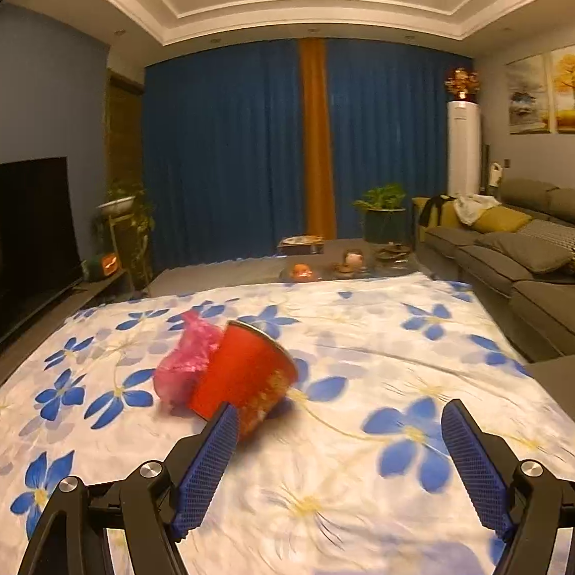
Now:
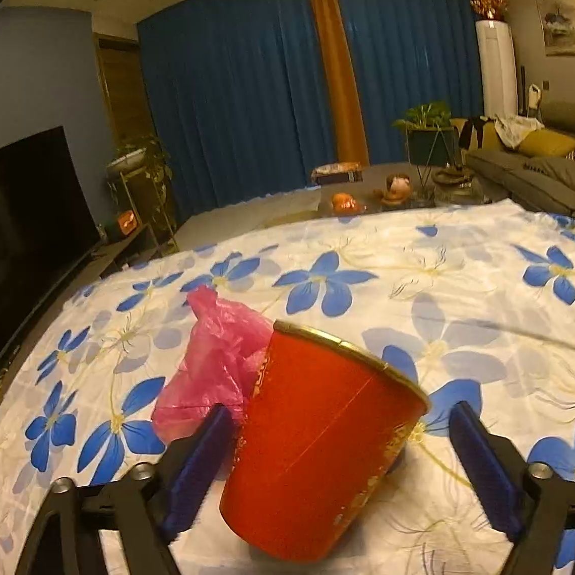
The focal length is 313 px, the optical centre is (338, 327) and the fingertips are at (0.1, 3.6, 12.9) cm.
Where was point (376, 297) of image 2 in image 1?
[295, 333]
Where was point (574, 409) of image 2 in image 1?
[410, 395]
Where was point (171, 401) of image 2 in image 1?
[166, 365]
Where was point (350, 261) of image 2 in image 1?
[285, 311]
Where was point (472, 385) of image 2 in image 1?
[342, 379]
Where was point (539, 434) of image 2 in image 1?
[379, 405]
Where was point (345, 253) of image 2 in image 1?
[283, 307]
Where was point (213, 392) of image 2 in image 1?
[193, 360]
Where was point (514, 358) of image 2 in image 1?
[375, 367]
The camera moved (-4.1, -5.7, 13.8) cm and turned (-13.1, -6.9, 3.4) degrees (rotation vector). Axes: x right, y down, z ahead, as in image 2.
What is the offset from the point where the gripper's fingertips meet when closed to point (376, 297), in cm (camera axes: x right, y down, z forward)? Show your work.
In image 1: (295, 333)
Lens distortion: small
Corrected for the turn = (295, 333) rotated by (13.1, 6.9, -3.4) degrees = (331, 262)
Disparity in x = 331 - 376 = -45 px
Pixels from centre = 331 - 338 = -7 px
Depth = (focal length · move right - pixels from centre · move ahead) / disparity = (313 · (-4.1) - (-7) · 13.8) / (-45) = (-1283.3 - (-96.6)) / (-45) = -1186.7 / (-45) = 26.4 cm
Right of the camera = (x - centre x) · depth / focal length = (376 - 338) · 26.4 / 313 = 3.2 cm
Down from the camera = (y - centre y) · depth / focal length = (297 - 327) · 26.4 / 313 = -2.5 cm
From the fingertips = (right, down, depth) - fingertips = (3.2, -2.5, 26.4) - (0.1, 3.6, 12.9) = (3.1, -6.1, 13.5) cm
Between the fingers? no
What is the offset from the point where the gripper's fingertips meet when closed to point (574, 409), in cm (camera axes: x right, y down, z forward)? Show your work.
In image 1: (410, 395)
Lens distortion: too large to triangulate
Depth ≈ 14.8 cm
Right of the camera ≈ 14.7 cm
Down from the camera ≈ 5.1 cm
From the fingertips = (right, down, depth) - fingertips = (14.7, 5.1, 14.8) - (0.1, 3.6, 12.9) = (14.6, 1.5, 1.9) cm
Between the fingers? no
